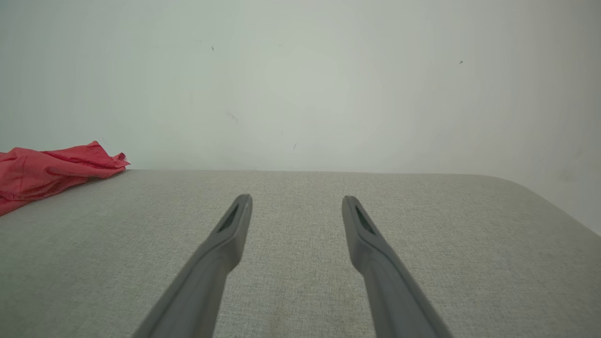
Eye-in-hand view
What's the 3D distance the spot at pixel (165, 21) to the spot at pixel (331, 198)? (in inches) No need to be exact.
22
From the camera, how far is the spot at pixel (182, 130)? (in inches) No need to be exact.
25
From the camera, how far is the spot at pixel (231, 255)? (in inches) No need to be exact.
3
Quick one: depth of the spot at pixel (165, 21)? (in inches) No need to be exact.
20
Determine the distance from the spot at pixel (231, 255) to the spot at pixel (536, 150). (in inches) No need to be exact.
30
